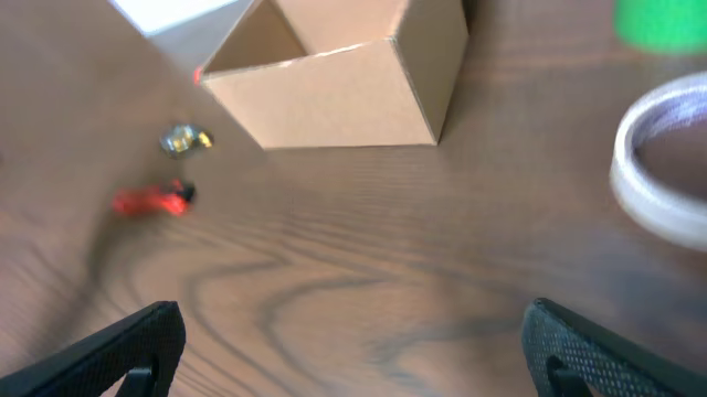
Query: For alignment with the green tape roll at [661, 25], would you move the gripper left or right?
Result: Right.
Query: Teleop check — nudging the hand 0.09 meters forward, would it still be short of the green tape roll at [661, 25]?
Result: Yes.
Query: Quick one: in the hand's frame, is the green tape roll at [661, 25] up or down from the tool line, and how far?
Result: Up by 0.077 meters.
